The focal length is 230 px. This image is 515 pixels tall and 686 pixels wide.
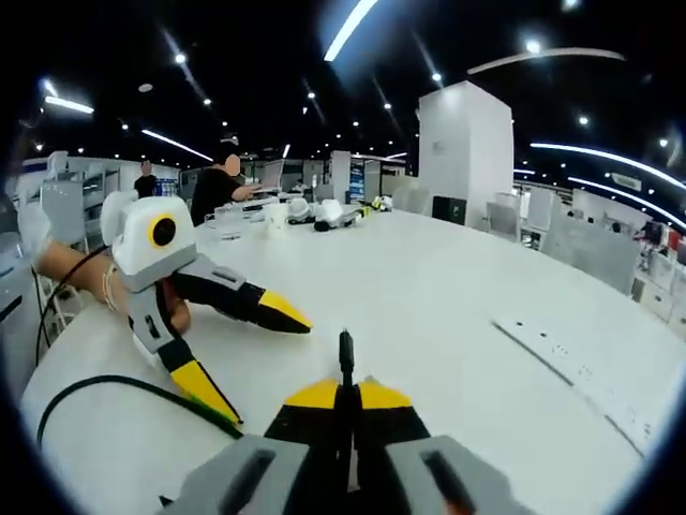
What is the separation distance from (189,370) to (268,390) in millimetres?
56

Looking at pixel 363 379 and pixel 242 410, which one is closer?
pixel 242 410

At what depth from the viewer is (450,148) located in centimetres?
235.2

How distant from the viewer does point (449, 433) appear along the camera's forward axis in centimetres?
10.0

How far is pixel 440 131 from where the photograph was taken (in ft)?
7.980

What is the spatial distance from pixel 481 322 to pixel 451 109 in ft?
10.278

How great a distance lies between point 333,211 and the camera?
2.138ft

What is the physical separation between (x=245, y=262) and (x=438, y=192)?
298.9cm

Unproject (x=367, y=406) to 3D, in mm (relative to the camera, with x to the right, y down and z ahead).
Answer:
(9, 58, 86)

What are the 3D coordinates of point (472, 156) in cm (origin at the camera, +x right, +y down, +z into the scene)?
(150.0, -139.7, 211.9)

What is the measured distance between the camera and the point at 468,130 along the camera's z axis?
1.993 m

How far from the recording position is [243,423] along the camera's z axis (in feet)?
0.342

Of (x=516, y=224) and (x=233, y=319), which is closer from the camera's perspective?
(x=233, y=319)

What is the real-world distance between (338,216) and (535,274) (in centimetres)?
56.0

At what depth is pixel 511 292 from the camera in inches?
11.34

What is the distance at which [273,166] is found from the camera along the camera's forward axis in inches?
63.04

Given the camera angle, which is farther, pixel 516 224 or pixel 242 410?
pixel 516 224

